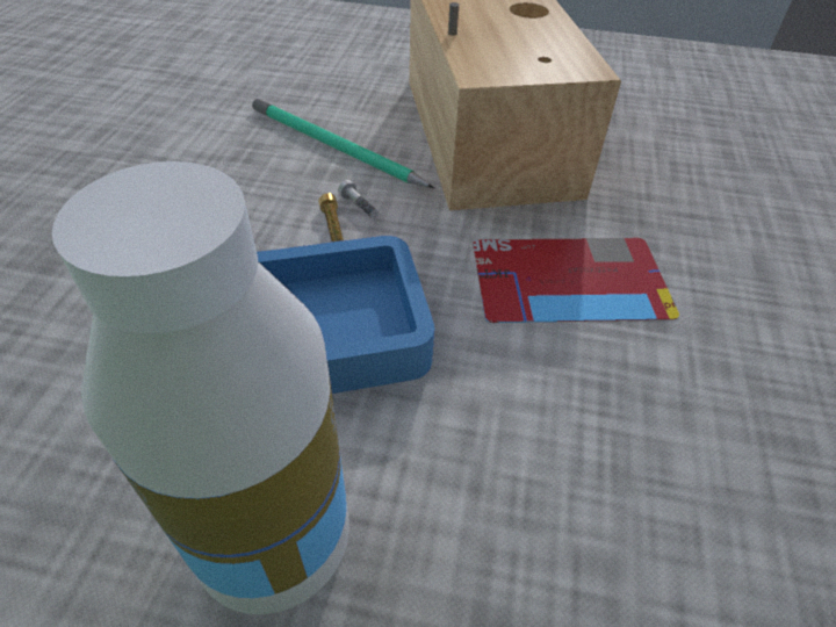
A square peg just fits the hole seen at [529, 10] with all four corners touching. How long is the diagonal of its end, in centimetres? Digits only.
2

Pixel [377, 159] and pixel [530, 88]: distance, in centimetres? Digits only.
10

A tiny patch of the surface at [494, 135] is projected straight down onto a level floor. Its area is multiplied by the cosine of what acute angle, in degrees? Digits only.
90

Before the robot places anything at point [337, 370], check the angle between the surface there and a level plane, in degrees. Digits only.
90

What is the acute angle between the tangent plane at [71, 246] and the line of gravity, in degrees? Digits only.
90

